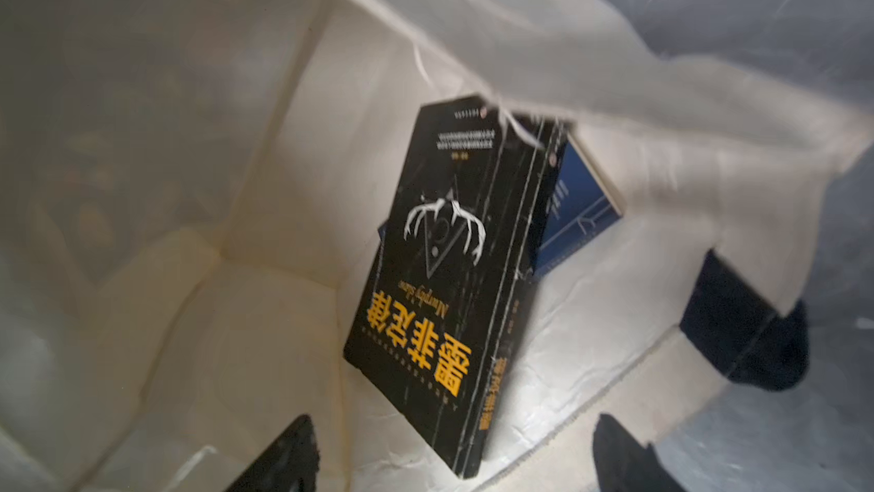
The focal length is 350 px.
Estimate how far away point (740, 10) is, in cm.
16.7
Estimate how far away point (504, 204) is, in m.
0.203
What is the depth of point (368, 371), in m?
0.267
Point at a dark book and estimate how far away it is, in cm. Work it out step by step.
Position in the image: (447, 296)
Edges: (407, 419), (501, 121)
Span in the image = √((501 − 407)² + (419 − 121)²) = 312 px
Real span ≈ 18.8 cm
Depth = focal length × real span ÷ span in the image = 350 × 18.8 ÷ 312 = 21.1 cm
